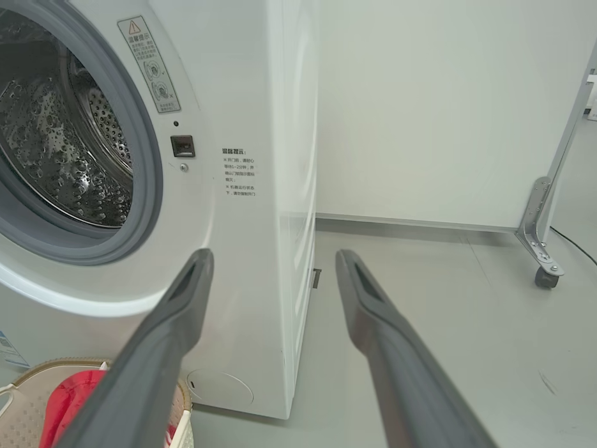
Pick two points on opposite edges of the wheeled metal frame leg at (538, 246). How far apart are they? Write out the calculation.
Actual size ~ 25.7 cm
Edge pixels: (532, 190), (544, 287)
Size in the image = sqrt((544 - 532)**2 + (287 - 190)**2) = 98 px
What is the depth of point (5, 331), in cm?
54.8
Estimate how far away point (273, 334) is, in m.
0.403
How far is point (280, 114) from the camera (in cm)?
27.2
